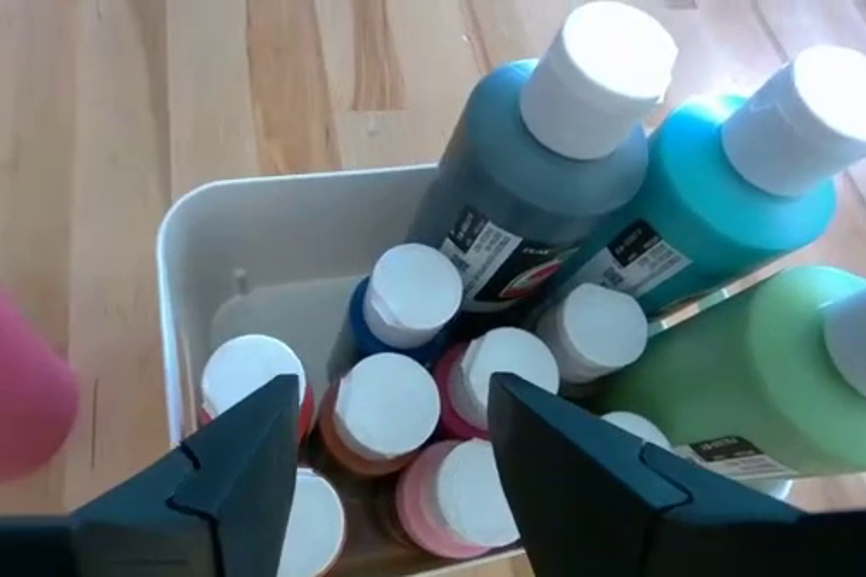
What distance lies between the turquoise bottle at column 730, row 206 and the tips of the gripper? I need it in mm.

99 mm.

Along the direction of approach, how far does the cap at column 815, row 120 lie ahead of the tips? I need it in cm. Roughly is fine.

3 cm.

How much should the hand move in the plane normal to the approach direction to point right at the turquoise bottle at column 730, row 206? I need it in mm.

84 mm right; 30 mm up.

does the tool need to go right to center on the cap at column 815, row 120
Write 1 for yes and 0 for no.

1

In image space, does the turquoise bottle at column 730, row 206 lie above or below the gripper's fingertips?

Above.

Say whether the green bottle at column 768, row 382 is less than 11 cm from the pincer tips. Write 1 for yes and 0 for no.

1

